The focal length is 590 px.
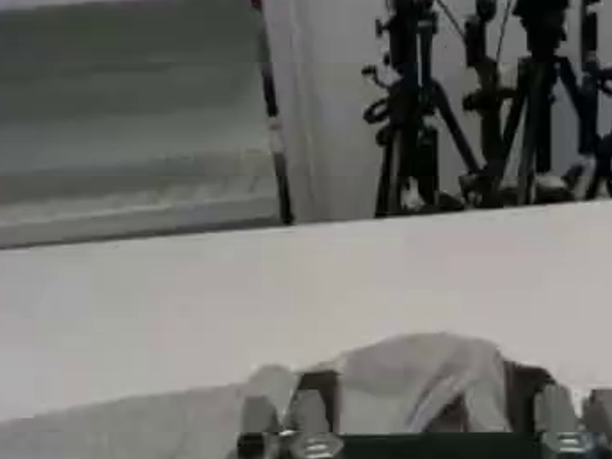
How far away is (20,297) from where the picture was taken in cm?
57.8

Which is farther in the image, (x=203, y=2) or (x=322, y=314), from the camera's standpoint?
(x=203, y=2)

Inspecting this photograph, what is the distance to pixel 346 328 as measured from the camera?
1.405 feet

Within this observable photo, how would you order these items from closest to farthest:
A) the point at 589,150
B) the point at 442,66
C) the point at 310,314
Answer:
the point at 310,314, the point at 589,150, the point at 442,66

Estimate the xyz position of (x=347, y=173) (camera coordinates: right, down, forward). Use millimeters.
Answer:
(115, -145, 1558)

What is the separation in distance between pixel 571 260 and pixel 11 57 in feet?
4.215

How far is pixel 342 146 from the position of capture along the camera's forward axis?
60.51 inches

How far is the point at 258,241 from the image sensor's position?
0.637 meters

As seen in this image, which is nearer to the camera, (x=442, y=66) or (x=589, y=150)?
(x=589, y=150)

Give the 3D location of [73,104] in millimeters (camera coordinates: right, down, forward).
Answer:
(-492, -269, 1397)

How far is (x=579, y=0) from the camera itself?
1165mm

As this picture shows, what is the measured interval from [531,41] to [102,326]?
37.94 inches

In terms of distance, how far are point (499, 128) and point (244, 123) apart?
0.576 metres

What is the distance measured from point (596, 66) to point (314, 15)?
2.222ft

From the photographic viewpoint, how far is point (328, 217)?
1.580 meters

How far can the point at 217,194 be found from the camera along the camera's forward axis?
1.113 meters

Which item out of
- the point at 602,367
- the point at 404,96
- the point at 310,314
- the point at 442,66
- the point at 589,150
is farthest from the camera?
the point at 442,66

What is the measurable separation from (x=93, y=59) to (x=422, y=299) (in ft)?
3.726

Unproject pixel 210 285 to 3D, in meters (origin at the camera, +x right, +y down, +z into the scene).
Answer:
(-0.082, 0.050, 0.545)

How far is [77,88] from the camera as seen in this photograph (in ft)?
4.548

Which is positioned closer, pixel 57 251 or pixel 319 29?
pixel 57 251

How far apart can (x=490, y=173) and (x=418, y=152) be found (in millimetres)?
206

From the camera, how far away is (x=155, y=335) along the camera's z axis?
46.4cm
